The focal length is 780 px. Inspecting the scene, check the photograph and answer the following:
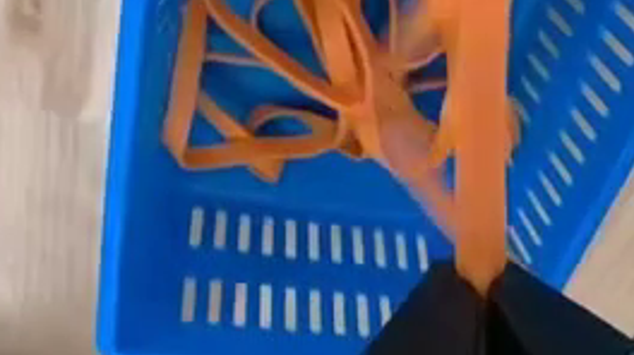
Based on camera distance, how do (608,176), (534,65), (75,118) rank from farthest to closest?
(75,118), (534,65), (608,176)

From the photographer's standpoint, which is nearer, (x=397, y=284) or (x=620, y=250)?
(x=397, y=284)

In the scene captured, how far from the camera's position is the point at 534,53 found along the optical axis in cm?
20.5

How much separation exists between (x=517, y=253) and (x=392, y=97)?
5.6 cm

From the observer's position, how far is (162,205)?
22.0 centimetres

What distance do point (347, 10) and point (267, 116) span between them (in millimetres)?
44

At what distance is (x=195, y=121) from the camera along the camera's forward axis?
21.3cm

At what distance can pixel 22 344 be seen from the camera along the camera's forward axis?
0.285 m

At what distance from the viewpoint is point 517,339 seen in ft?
0.254

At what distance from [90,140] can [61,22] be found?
3.8 cm

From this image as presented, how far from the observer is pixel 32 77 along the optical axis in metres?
0.217

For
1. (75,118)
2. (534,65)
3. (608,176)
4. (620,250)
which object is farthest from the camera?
(620,250)

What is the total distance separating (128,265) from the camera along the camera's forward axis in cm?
19.2

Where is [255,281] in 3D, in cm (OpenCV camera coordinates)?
(-1.7, 3.0, 22.6)

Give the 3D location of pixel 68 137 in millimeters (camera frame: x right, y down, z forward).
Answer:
(-70, -11, 230)

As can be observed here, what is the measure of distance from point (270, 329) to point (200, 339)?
0.76 inches

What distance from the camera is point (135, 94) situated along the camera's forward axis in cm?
15.3

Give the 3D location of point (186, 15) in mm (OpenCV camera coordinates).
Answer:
(-30, -38, 186)

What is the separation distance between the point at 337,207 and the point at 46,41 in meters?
0.095

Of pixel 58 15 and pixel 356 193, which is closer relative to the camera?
pixel 58 15

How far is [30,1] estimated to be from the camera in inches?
7.97

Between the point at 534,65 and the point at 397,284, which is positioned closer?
the point at 534,65
